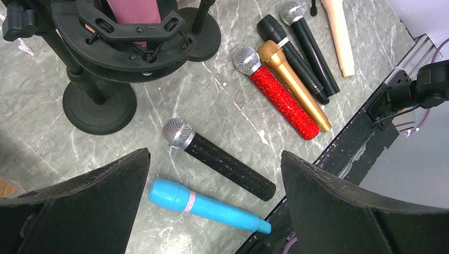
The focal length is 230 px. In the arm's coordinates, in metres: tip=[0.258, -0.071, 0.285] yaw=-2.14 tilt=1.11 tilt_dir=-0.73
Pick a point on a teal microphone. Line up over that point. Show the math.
Teal microphone: pixel (170, 195)
Going straight down, the gripper lands at: (174, 166)
Error right in the image ≈ -0.009 m
Error up in the image ≈ -0.046 m
Image right, in the arm's axes = (cos(yaw), sin(yaw)) = (cos(-2.14), sin(-2.14)) = (-0.539, -0.842)
Image up, in the arm's axes = (-sin(yaw), cos(yaw)) = (0.842, -0.539)
Move = error right × image right + error up × image up = -0.009 × (-0.539, -0.842) + (-0.046) × (0.842, -0.539) = (-0.034, 0.032) m
Target = tip + move = (0.258, -0.071) + (-0.034, 0.032) = (0.224, -0.039) m
Distance to move = √((-0.034)² + 0.032²) = 0.047 m
Lined up already (within 0.02 m)? 0.047 ≥ 0.02, so no
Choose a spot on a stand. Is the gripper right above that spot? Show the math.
Stand: pixel (201, 26)
Going straight down, the gripper lands at: (174, 166)
Error right in the image ≈ 0.034 m
Error up in the image ≈ 0.259 m
Image right, in the arm's axes = (cos(yaw), sin(yaw)) = (cos(-2.14), sin(-2.14)) = (-0.539, -0.842)
Image up, in the arm's axes = (-sin(yaw), cos(yaw)) = (0.842, -0.539)
Move = error right × image right + error up × image up = 0.034 × (-0.539, -0.842) + 0.259 × (0.842, -0.539) = (0.200, -0.168) m
Target = tip + move = (0.258, -0.071) + (0.200, -0.168) = (0.458, -0.239) m
Distance to move = √(0.200² + (-0.168)²) = 0.261 m
Lined up (within 0.02 m)? 0.261 ≥ 0.02, so no
